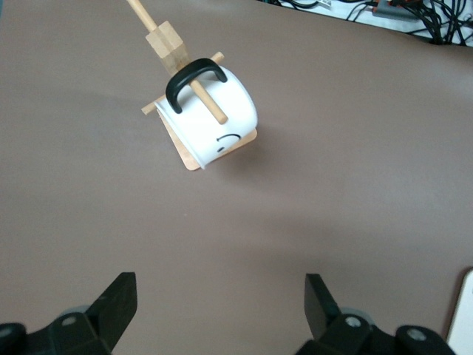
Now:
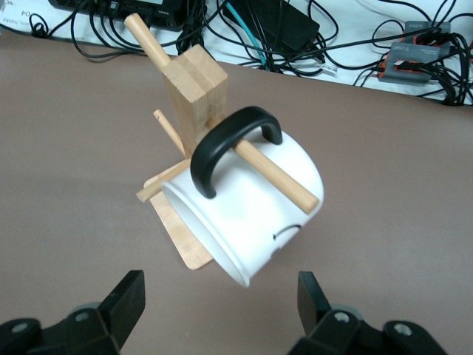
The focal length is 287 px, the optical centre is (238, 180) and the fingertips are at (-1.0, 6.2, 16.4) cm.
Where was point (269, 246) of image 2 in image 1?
[215, 146]
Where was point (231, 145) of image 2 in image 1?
[187, 82]
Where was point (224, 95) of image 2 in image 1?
[184, 51]
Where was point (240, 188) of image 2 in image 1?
[196, 108]
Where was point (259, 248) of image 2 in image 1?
[208, 146]
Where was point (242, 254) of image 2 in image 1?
[198, 149]
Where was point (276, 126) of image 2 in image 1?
[219, 71]
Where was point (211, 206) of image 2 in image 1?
[179, 118]
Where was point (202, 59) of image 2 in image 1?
[169, 31]
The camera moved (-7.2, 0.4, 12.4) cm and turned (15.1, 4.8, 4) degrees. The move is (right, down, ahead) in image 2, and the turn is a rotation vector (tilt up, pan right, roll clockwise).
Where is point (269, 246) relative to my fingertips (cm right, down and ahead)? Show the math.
Same point in image 1: (215, 146)
Lens distortion: small
Without the rotation = (215, 146) rotated by (-15.1, -4.8, -4) degrees = (191, 225)
Parallax in x = 191 − 269 = -78 px
Pixels from centre = 191 − 238 = -47 px
Depth = (focal length × move right − pixels from centre × move ahead) ÷ parallax = (287 × (-7.2) − (-47) × 12.4) ÷ (-78) = (-2066.4 − (-582.8)) ÷ (-78) = -1483.6 ÷ (-78) = 19.0 cm
Right of the camera = (x − centre x) × depth ÷ focal length = (269 − 238) × 19.0 ÷ 287 = 2.1 cm
Down from the camera = (y − centre y) × depth ÷ focal length = (246 − 180) × 19.0 ÷ 287 = 4.4 cm
Offset = (right, down, depth) − fingertips = (2.1, 4.4, 19.0) − (-1.0, 6.2, 16.4) = (3.1, -1.8, 2.6) cm
Between the fingers? no
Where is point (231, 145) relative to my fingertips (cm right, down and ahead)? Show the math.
Same point in image 1: (187, 82)
Lens distortion: small
Without the rotation = (187, 82) rotated by (-15.1, -4.8, -4) degrees = (161, 165)
Parallax in x = 161 − 231 = -70 px
Pixels from centre = 161 − 238 = -77 px
Depth = (focal length × move right − pixels from centre × move ahead) ÷ parallax = (287 × (-7.2) − (-77) × 12.4) ÷ (-70) = (-2066.4 − (-954.8)) ÷ (-70) = -1111.6 ÷ (-70) = 15.9 cm
Right of the camera = (x − centre x) × depth ÷ focal length = (231 − 238) × 15.9 ÷ 287 = -0.4 cm
Down from the camera = (y − centre y) × depth ÷ focal length = (145 − 180) × 15.9 ÷ 287 = -1.9 cm
Offset = (right, down, depth) − fingertips = (-0.4, -1.9, 15.9) − (-1.0, 6.2, 16.4) = (0.6, -8.1, -0.5) cm
Between the fingers? no
